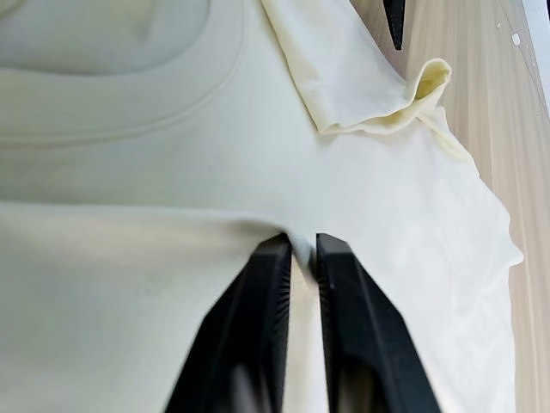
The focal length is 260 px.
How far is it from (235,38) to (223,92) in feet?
0.113

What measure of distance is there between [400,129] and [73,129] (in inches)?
7.89

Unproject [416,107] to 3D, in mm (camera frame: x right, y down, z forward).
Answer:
(110, -92, 210)

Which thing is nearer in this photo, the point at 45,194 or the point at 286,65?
the point at 45,194

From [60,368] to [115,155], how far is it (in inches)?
3.07

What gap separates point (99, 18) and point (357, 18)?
19.3cm

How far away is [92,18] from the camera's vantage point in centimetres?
10.7

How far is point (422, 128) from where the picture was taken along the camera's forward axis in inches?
9.17

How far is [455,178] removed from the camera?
0.257 m

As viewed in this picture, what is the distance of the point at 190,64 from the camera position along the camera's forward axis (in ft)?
0.394

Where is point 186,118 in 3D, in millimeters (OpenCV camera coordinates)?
(-41, -46, 115)

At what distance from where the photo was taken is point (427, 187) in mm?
224

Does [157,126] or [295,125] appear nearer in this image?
[157,126]

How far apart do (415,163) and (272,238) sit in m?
0.186

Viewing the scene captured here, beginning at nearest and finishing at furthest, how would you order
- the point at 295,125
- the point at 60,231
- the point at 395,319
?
1. the point at 395,319
2. the point at 60,231
3. the point at 295,125

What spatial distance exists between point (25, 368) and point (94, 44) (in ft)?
0.404

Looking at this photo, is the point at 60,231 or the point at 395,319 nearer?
the point at 395,319

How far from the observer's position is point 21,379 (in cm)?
8.3

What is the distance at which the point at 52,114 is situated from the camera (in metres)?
0.096

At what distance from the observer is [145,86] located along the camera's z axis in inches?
4.33

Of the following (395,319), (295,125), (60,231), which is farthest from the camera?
(295,125)

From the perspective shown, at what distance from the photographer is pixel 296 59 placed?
0.158 meters

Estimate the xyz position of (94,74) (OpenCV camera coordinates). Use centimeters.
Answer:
(-7.4, -5.9, 10.4)
